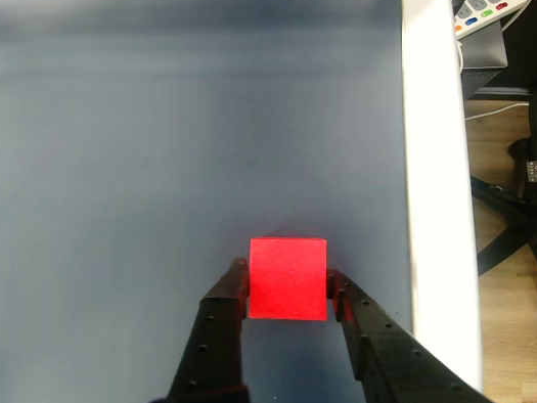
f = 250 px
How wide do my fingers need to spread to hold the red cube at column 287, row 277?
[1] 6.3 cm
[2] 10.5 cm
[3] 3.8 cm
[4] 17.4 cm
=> [3]
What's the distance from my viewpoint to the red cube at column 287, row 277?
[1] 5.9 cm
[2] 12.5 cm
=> [2]
